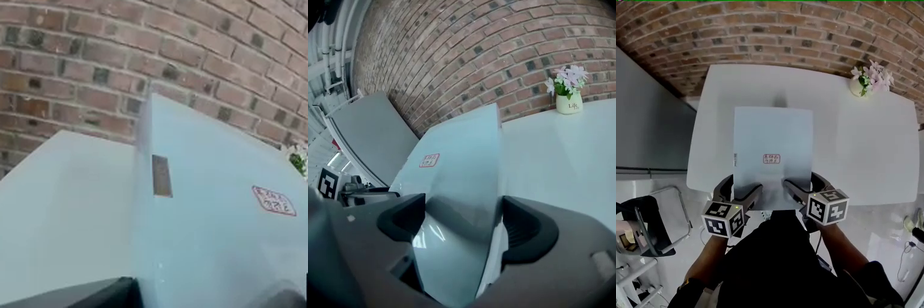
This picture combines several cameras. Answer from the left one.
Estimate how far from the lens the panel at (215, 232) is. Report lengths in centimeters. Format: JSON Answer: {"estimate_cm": 9.0}
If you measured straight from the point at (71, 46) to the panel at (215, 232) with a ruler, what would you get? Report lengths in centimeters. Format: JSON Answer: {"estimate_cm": 57.2}
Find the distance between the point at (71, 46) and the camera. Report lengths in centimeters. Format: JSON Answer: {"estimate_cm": 49.9}
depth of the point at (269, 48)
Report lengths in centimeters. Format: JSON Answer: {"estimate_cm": 48.4}
